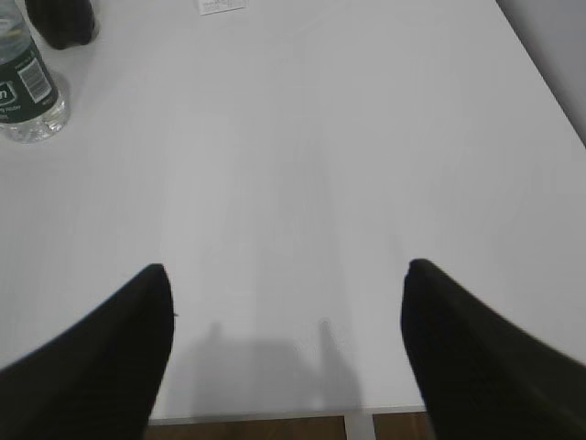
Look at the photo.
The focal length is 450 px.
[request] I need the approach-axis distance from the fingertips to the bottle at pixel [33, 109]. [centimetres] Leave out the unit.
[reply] 25.9
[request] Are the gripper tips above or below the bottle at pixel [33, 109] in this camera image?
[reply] below
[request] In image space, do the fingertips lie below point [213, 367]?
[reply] no
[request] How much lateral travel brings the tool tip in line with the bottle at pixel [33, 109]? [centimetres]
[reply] left: 19.6
